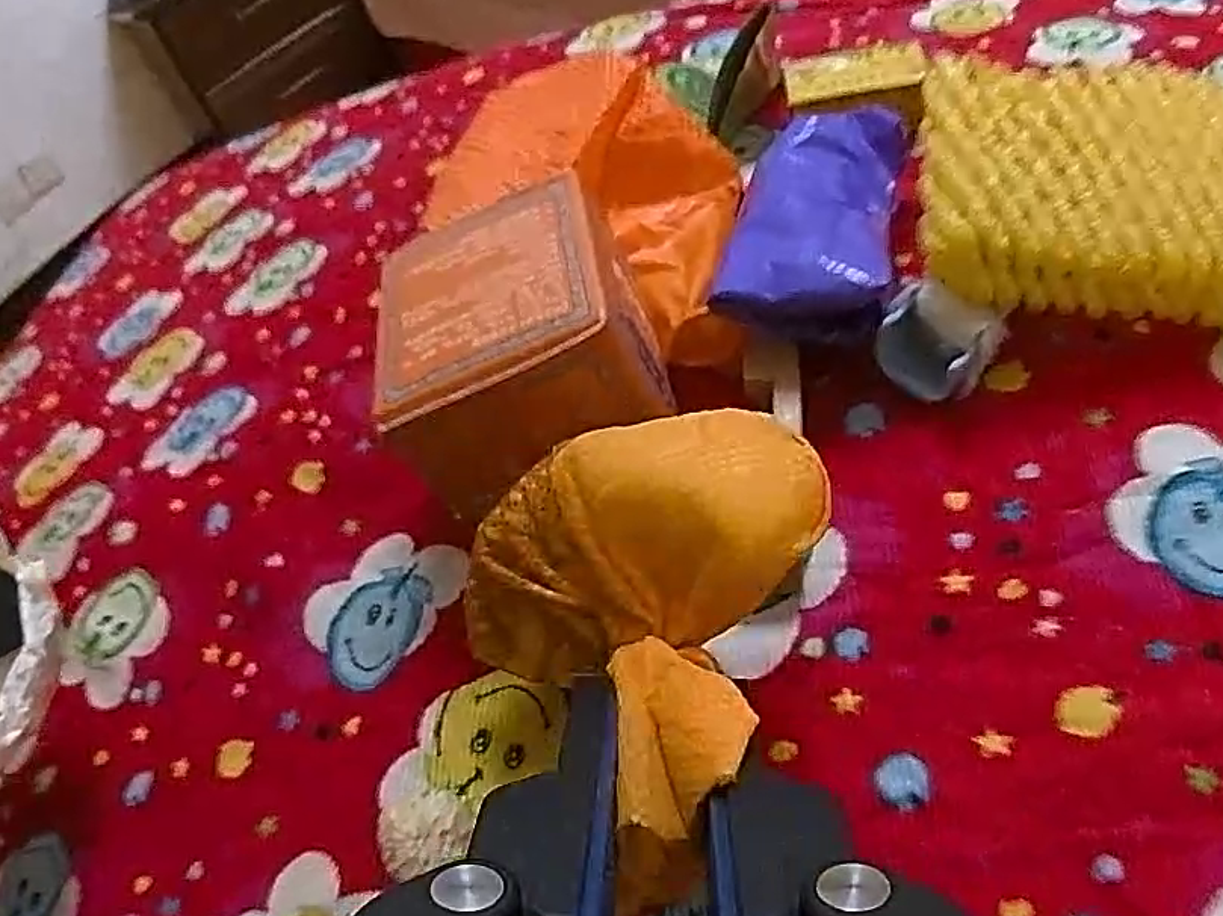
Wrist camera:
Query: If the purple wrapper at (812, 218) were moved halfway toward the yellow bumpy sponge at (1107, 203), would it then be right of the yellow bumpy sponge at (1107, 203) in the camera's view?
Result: No
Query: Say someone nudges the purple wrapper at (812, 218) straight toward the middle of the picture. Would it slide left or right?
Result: Left
